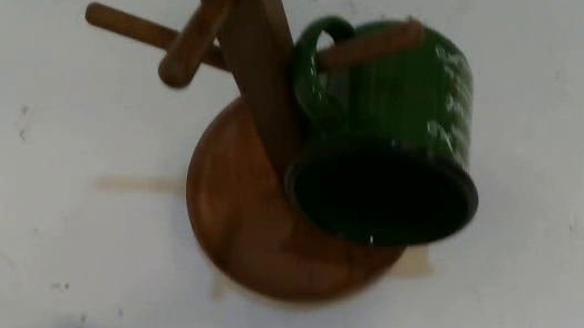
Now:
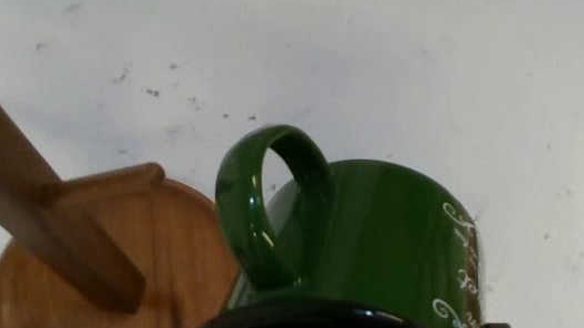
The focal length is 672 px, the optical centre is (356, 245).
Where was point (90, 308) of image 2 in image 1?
[280, 202]
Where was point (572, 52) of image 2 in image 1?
out of view
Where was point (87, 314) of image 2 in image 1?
[278, 207]
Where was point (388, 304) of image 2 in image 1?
moved
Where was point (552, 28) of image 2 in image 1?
out of view
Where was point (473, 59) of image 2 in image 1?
out of view
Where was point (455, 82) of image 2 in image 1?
out of view
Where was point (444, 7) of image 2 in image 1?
out of view
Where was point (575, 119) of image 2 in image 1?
out of view
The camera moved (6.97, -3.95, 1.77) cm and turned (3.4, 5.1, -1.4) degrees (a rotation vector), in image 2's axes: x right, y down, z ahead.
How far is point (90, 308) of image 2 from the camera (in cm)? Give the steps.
In image 1: (280, 202)
Lens distortion: small
Corrected for the turn = (280, 202) rotated by (-3.4, -5.1, 1.4) degrees = (219, 239)
Parallax in x = 219 - 90 = 129 px
Pixels from centre = 219 - 356 = -137 px
Depth = (focal length * move right - pixels from centre * move ahead) / parallax = (672 * 6.97 - (-137) * 1.77) / 129 = (4683.84 - (-242.49)) / 129 = 4926.33 / 129 = 38.2 cm
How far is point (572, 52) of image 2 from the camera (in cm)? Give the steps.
In image 1: out of view, so can't triangulate
Depth by eye ≈ 47.7 cm
